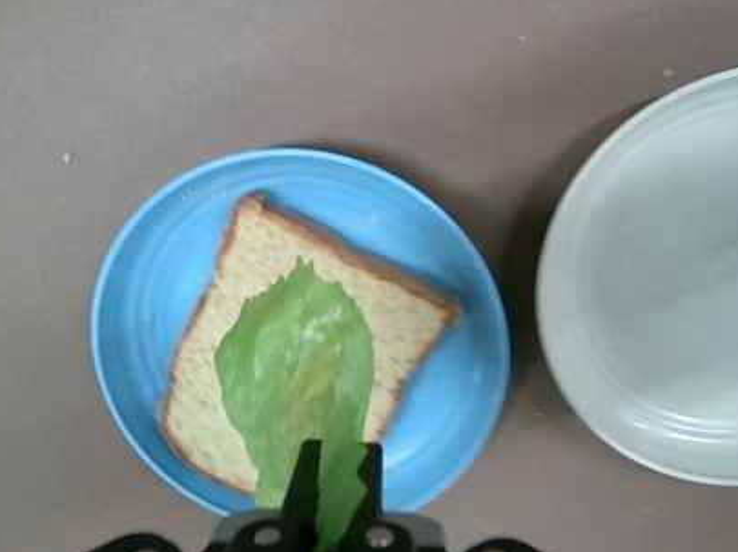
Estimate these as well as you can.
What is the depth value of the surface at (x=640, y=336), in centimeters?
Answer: Roughly 34 centimeters.
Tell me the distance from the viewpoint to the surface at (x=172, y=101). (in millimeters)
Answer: Roughly 330 millimeters.
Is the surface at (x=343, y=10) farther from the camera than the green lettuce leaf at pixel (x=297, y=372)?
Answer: Yes.
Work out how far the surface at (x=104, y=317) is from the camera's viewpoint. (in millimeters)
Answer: Roughly 344 millimeters.
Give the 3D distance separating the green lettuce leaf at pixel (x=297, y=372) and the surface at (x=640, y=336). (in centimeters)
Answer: Roughly 22 centimeters.
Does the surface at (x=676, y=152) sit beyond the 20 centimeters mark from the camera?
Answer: Yes.
